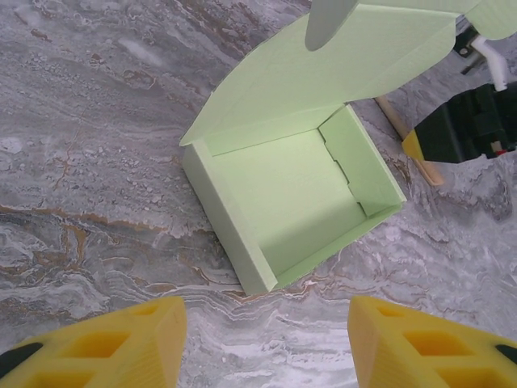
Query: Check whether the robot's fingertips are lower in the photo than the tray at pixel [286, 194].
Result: Yes.
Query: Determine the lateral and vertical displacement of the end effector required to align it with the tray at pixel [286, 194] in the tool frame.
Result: Go 0.016 meters right and 0.040 meters down.
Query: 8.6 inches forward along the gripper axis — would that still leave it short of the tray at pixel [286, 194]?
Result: No.
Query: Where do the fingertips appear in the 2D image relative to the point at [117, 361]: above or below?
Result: The fingertips appear above the point at [117, 361] in the 2D image.
